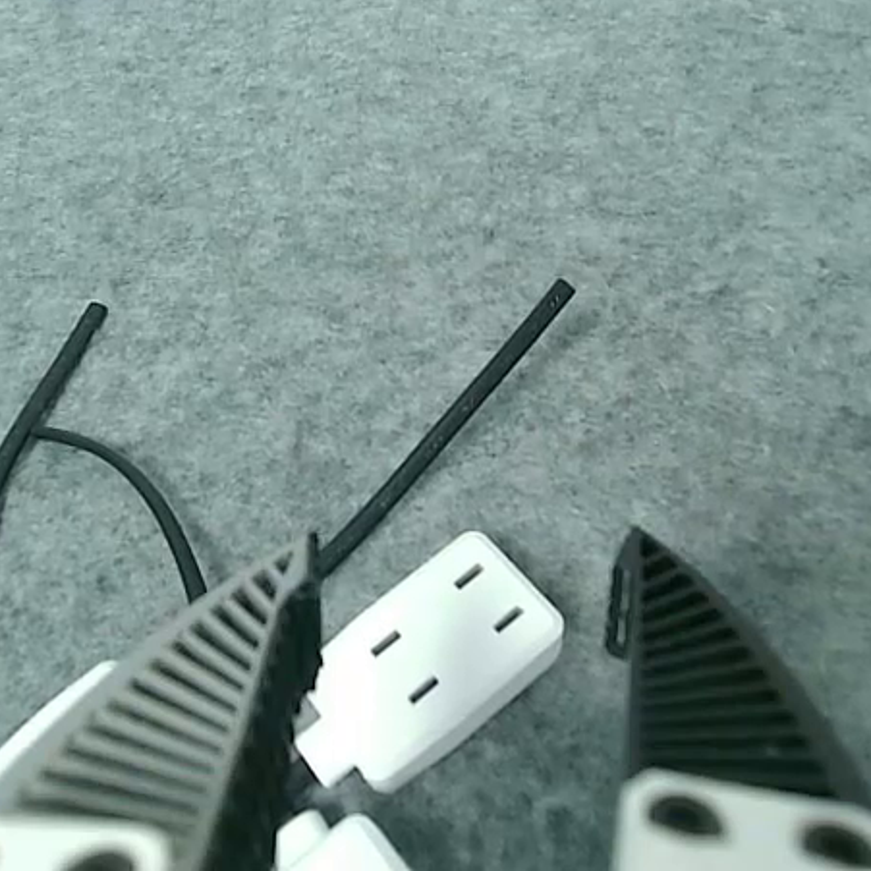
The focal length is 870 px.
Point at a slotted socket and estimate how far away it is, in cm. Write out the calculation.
Pixel: (439, 674)
Endpoints: (310, 765), (525, 580)
Span in the image = √((525 - 310)² + (765 - 580)²) = 284 px
Real span ≈ 5.7 cm
Distance = focal length × real span / span in the image = 870 × 5.7 / 284 = 17.5 cm
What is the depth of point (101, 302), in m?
0.260
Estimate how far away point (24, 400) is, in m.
0.244
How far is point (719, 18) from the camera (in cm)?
30.1
